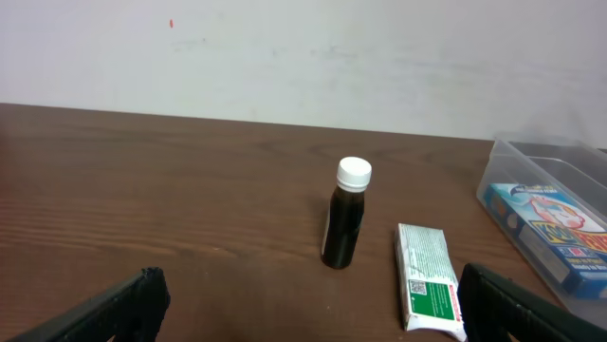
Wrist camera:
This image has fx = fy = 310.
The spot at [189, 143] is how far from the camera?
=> 512 mm.
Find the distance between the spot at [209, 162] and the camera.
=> 468 mm.
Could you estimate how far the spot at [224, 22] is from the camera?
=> 514 mm.
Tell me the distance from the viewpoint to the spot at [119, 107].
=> 588 mm.
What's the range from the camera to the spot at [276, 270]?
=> 305 mm.
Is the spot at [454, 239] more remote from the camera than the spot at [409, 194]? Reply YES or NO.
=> NO.
